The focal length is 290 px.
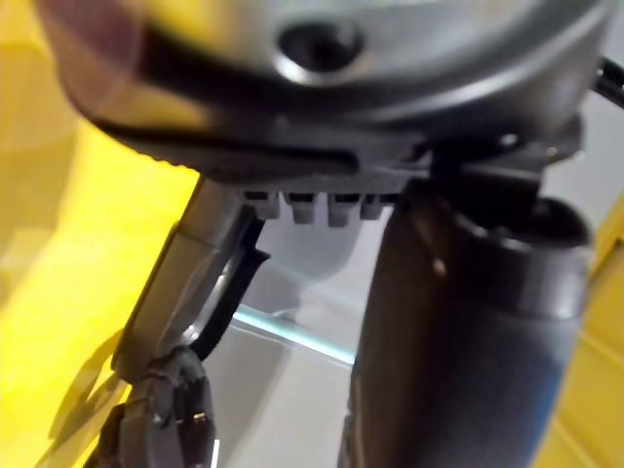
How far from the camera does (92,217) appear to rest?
15.5 cm

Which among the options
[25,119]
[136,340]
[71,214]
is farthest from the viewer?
[136,340]

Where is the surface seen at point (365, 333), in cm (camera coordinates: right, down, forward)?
(0.9, 2.0, 7.0)

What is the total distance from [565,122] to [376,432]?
0.072 meters

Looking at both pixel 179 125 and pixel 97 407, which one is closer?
pixel 179 125

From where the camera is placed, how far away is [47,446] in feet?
0.652

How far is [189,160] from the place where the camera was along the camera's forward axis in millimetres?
62

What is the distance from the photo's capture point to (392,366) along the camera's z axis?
0.198ft

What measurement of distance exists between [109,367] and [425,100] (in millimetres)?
321

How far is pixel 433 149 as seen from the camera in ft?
0.174

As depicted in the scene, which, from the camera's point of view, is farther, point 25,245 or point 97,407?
point 97,407

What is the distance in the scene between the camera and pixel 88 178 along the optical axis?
0.461ft

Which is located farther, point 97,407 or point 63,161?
point 97,407

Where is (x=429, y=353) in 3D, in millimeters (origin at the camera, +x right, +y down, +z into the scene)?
(18, 18, 52)

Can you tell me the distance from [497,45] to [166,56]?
0.049 meters

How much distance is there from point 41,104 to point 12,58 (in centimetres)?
1.8

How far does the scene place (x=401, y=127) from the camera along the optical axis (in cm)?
4.9

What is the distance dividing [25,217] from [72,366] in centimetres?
13.1

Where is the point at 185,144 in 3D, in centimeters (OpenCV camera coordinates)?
(-2.7, -2.0, 5.6)

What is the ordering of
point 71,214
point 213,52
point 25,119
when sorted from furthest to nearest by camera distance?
point 71,214 > point 25,119 > point 213,52

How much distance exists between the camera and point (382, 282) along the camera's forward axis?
6.3 centimetres

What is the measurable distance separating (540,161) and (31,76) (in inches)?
5.73

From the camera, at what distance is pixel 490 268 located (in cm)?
4.5
